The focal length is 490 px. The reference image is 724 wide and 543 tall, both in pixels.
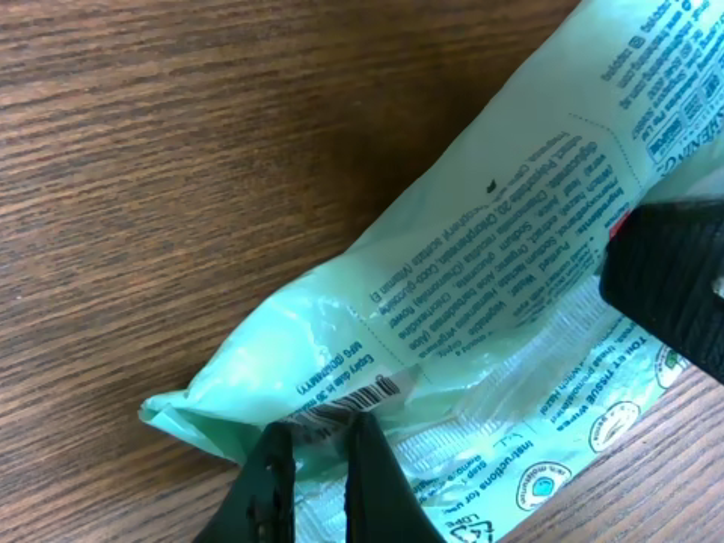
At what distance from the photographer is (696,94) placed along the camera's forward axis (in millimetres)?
82

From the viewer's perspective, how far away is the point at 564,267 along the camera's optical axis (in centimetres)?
8.2

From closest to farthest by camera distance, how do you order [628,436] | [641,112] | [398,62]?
[641,112] < [398,62] < [628,436]

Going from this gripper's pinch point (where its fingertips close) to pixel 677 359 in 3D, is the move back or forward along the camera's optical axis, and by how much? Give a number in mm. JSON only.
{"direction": "forward", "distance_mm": 18}

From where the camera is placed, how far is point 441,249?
0.08m

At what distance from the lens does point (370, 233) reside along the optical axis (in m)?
0.09

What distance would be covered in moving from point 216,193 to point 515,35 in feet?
0.24

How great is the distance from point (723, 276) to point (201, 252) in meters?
0.09

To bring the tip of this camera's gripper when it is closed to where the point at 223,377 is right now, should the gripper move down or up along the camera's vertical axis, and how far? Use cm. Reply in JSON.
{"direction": "up", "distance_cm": 1.7}

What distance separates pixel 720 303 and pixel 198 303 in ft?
0.29

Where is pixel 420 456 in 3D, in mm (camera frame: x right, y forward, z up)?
(11, 95, -35)

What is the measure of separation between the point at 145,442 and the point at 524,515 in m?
0.08

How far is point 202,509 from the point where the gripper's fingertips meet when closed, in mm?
28

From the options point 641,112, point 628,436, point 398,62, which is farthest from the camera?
point 628,436

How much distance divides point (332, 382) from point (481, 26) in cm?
8.1

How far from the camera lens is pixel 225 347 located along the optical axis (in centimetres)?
8.0

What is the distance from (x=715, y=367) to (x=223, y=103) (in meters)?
0.09

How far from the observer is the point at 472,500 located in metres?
0.10

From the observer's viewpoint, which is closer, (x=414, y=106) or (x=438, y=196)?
(x=438, y=196)

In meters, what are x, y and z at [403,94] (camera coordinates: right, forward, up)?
(0.008, 0.100, 0.036)

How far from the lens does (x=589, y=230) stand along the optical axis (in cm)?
8.0

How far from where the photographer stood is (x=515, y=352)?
0.298 ft

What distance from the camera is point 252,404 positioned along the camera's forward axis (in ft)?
0.26

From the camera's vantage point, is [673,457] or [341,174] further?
[673,457]

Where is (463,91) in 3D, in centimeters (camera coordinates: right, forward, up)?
(2.2, 10.7, 3.9)

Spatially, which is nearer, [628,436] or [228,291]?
[228,291]

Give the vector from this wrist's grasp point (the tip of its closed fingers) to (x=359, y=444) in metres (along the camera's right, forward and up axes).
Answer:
(0.008, -0.012, 0.005)
